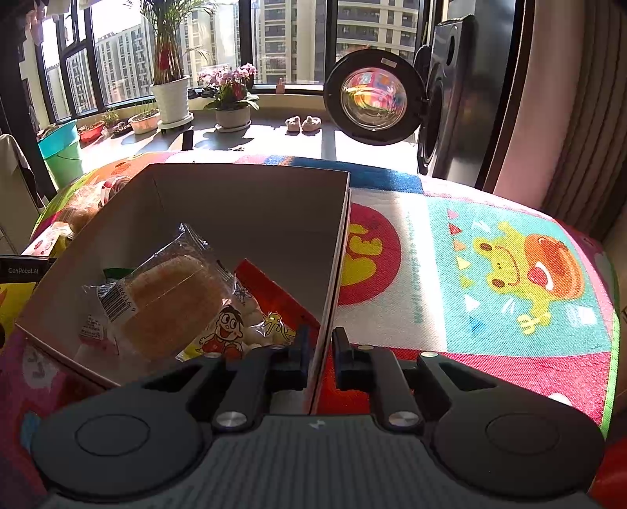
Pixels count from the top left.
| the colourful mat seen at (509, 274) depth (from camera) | 24.3cm |
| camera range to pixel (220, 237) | 26.5cm |
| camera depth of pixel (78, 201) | 24.9cm |
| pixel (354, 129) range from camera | 135.6cm |
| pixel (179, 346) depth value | 15.0cm |
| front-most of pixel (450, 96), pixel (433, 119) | pixel (450, 96) |
